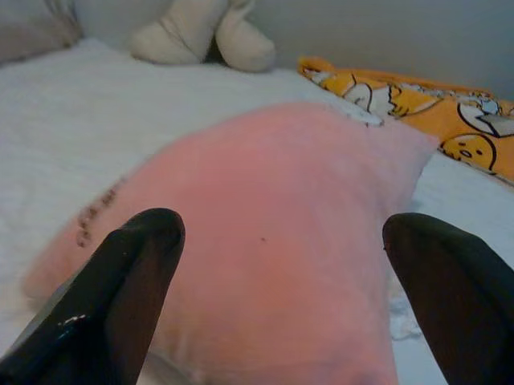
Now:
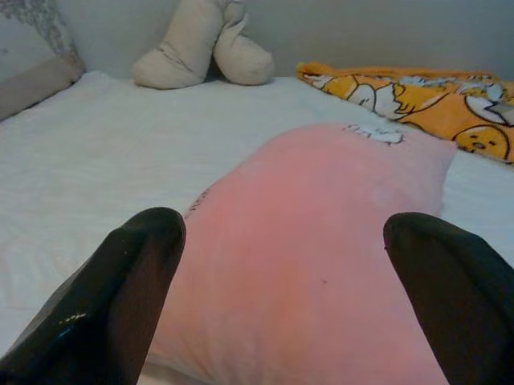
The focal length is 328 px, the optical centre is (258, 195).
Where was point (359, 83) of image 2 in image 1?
[357, 82]
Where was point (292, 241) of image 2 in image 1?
[242, 194]
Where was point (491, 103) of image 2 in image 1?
[483, 113]
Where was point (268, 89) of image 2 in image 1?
[265, 77]
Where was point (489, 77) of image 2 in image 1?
[487, 95]
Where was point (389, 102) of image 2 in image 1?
[383, 103]
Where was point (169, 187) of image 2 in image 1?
[143, 152]
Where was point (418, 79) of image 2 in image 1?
[418, 87]
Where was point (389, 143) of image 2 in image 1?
[368, 125]
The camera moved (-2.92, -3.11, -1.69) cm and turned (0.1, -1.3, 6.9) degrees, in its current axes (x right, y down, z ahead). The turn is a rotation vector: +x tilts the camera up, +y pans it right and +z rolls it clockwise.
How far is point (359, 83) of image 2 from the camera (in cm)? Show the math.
Match in image 1: (357, 82)
Lens distortion: small
Corrected for the turn = (357, 82) rotated by (-0.1, 1.3, -6.9) degrees = (351, 70)
Shift in y = 70 − 83 = -13 px
Pixels from centre = 70 − 195 = -125 px
Depth = (focal length × move down − pixels from centre × move ahead) ÷ shift = (328 × (-3.11) − (-125) × (-1.69)) ÷ (-13) = (-1020.08 − 211.25) ÷ (-13) = -1231.33 ÷ (-13) = 94.7 cm
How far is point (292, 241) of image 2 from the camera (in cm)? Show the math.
Match in image 1: (242, 194)
Lens distortion: small
Corrected for the turn = (242, 194) rotated by (-0.1, 1.3, -6.9) degrees = (249, 196)
Shift in y = 196 − 241 = -45 px
Pixels from centre = 196 − 195 = 1 px
Depth = (focal length × move down − pixels from centre × move ahead) ÷ shift = (328 × (-3.11) − 1 × (-1.69)) ÷ (-45) = (-1020.08 − (-1.69)) ÷ (-45) = -1018.39 ÷ (-45) = 22.6 cm
